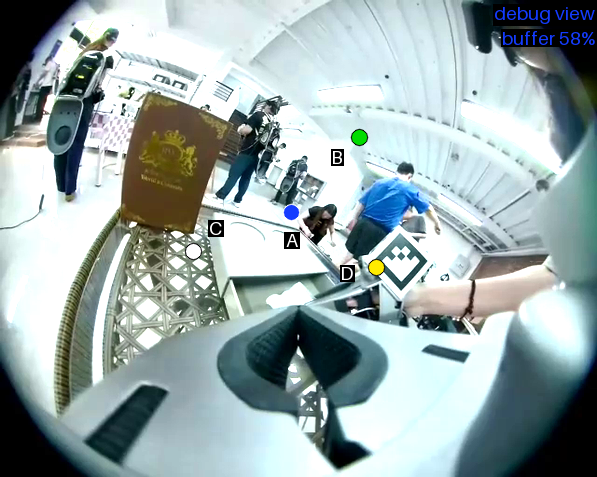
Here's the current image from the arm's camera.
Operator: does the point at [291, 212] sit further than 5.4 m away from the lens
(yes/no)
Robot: no
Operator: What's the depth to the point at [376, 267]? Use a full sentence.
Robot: The range from the camera to the point at [376, 267] is 0.15 m.
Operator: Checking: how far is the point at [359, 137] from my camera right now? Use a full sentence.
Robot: Along the camera's viewing axis, the point at [359, 137] is 3.17 m out.
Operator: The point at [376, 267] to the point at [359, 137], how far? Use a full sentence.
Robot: The point at [376, 267] and the point at [359, 137] are 4.39 m apart.
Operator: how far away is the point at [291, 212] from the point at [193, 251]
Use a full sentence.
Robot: The distance from the point at [193, 251] to the point at [291, 212] is 3.87 m.
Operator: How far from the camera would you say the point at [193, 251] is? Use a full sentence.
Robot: Relative to the camera, the point at [193, 251] sits at a depth of 0.24 m.
